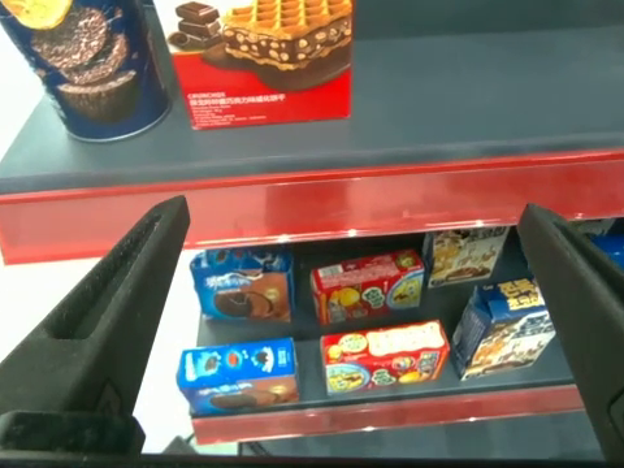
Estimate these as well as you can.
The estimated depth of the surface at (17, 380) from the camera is 7 centimetres.
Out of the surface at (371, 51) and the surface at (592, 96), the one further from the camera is the surface at (371, 51).
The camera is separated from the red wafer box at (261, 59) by 22 centimetres.
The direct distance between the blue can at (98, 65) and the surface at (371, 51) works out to 18 centimetres.
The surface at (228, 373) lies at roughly 46 centimetres from the camera.
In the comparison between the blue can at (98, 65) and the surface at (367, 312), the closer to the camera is the blue can at (98, 65).
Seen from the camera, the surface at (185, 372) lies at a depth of 46 centimetres.
